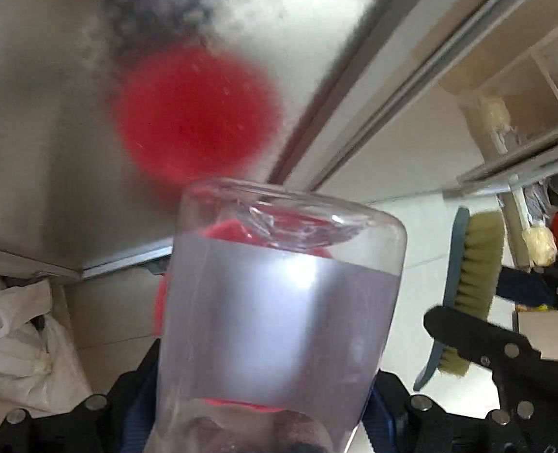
Input: Is it the case that the spot at (x=7, y=338) is closer to the camera than the spot at (x=325, y=405)?
Output: no
Input: Using depth, how far is the spot at (x=325, y=405) from the spot at (x=147, y=312) (centimetres)? Round it. Write numbers in words.
Output: forty-six centimetres
Input: Depth reading at the spot at (x=393, y=199) (centimetres)? Round it. Write numbers in words.
Output: sixty-four centimetres
Input: What's the depth of the spot at (x=147, y=312) in this frame (centimetres)? Round it. Write numbers in words.
Output: forty-six centimetres
Input: Between the spot at (x=94, y=342) and the spot at (x=7, y=338), how far is it (centimetres)? Round it. Write numbers in words.
Output: twenty centimetres
Input: How far back from the lens is the spot at (x=94, y=342) (centimetres)? Round it. Write numbers in words.
Output: forty-two centimetres
Input: I want to know how far the spot at (x=337, y=84) is from the camera. (in centimetres) Round it. Write numbers in words.
Output: sixteen centimetres
Input: Can you tell how far the spot at (x=253, y=409) is from the camera (centimetres)? Round it. Write numbers in words.
Output: seven centimetres
